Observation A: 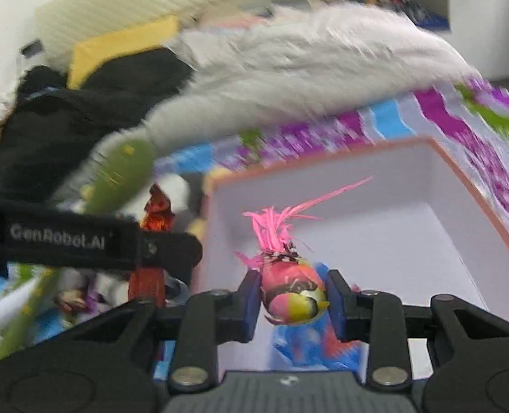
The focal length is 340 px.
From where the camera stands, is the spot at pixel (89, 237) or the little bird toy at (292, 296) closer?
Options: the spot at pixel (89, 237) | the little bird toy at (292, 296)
the spot at pixel (89, 237)
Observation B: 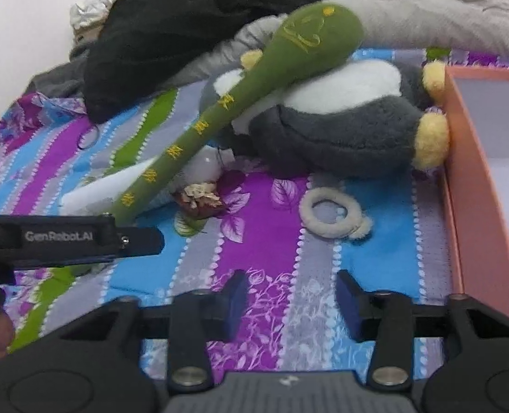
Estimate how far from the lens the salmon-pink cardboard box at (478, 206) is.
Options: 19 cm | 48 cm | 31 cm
19 cm
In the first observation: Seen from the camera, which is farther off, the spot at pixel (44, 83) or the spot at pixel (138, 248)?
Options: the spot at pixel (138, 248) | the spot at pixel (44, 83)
the spot at pixel (44, 83)
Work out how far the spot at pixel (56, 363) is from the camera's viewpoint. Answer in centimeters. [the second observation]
6 cm
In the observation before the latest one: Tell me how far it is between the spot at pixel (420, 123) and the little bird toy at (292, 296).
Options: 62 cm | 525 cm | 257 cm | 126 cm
62 cm
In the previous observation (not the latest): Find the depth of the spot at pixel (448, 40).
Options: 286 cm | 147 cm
147 cm
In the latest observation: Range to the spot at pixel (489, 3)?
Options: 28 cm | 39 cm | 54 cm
54 cm
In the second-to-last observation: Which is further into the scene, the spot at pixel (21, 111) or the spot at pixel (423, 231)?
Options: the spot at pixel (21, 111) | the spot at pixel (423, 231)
the spot at pixel (21, 111)
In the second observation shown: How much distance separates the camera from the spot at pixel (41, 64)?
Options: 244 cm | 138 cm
138 cm
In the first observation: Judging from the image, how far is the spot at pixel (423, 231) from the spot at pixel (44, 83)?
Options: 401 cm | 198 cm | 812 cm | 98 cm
198 cm
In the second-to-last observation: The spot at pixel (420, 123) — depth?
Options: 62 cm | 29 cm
62 cm
